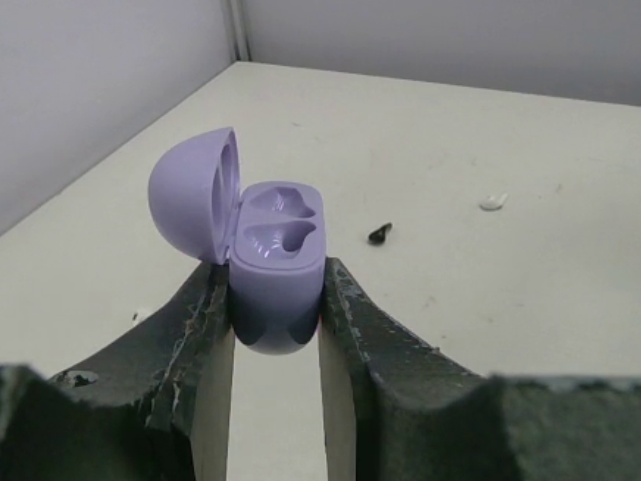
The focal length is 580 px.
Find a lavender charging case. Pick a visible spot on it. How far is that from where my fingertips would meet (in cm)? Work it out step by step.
Where the fingertips would meet: pixel (277, 272), depth ≈ 14.9 cm
Lavender charging case: pixel (265, 233), depth ≈ 12.6 cm
Ahead = object depth - fingertip depth = 12.6 - 14.9 = -2.3 cm
Right of the fingertips ≈ -0.3 cm
Down from the fingertips ≈ -1.1 cm
Total distance = sqrt(ahead^2 + right^2 + down^2) = sqrt((-2.3)^2 + (-0.3)^2 + (-1.1)^2) = 2.6 cm
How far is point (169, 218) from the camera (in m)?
0.118
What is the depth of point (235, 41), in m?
0.979
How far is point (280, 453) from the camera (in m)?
0.394
